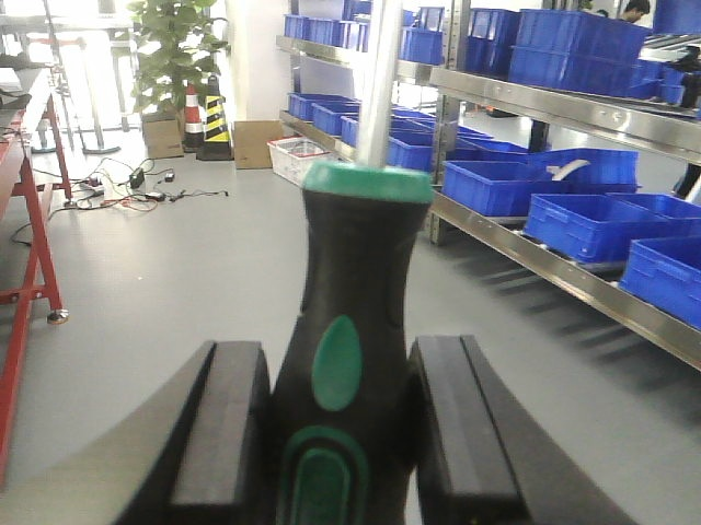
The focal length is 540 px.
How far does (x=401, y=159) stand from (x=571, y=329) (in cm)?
112.3

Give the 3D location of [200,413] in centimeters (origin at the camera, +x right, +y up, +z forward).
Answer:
(-2.3, -2.9, 8.9)

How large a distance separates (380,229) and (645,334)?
176.9 cm

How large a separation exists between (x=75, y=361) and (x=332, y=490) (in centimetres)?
203.9

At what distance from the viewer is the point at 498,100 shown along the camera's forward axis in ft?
6.506

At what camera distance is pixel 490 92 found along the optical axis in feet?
6.615

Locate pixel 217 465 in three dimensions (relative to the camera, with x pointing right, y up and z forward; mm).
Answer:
(-18, -32, 78)

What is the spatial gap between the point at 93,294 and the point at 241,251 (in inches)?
27.45

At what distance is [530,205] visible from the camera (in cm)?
228.7

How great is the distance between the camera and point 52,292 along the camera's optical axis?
2.050 m

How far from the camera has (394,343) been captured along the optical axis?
0.337 ft

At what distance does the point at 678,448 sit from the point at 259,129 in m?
3.080

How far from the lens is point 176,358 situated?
1906mm

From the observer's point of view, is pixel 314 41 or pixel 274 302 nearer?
pixel 274 302

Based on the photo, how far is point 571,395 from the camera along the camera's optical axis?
1.764 meters

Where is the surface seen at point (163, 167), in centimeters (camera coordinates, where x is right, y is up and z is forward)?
(-125.8, 51.5, 387.1)

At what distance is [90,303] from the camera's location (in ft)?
7.282

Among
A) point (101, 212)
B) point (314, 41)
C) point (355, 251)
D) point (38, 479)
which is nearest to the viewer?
point (38, 479)

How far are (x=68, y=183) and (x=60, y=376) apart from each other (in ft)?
5.476

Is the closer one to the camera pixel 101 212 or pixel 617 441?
pixel 617 441

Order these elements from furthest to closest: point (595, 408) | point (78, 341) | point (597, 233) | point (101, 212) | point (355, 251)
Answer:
1. point (101, 212)
2. point (78, 341)
3. point (597, 233)
4. point (595, 408)
5. point (355, 251)

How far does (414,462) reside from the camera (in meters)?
0.102

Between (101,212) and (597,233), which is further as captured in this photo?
(101,212)
